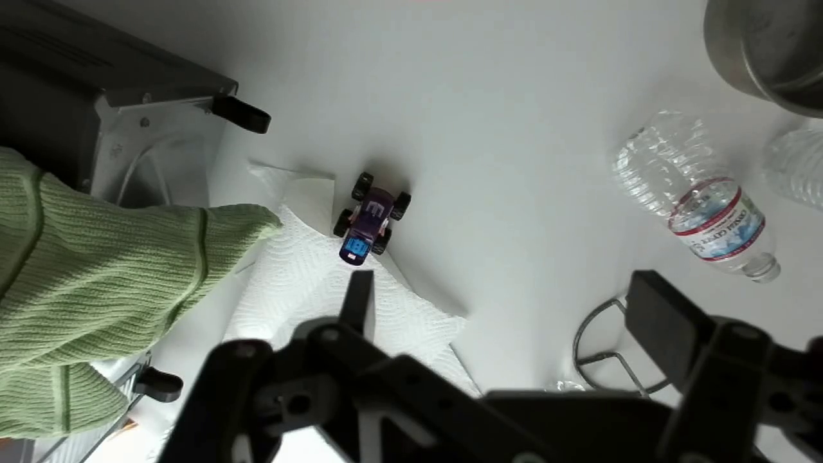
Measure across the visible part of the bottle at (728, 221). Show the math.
True size ~ 17.5 cm
Opposite edges: (638, 131), (779, 272)
Size in pixels = sqrt((779 - 638)**2 + (272 - 131)**2) = 199 px
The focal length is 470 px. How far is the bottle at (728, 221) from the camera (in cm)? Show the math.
Depth = focal length * true size / size in pixels = 470 * 17.5 / 199 = 41.3 cm
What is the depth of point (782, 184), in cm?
42.0
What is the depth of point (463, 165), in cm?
45.0
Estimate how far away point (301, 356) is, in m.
0.113
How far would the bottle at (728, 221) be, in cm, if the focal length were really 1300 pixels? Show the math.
Depth = focal length * true size / size in pixels = 1300 * 17.5 / 199 = 114.3 cm
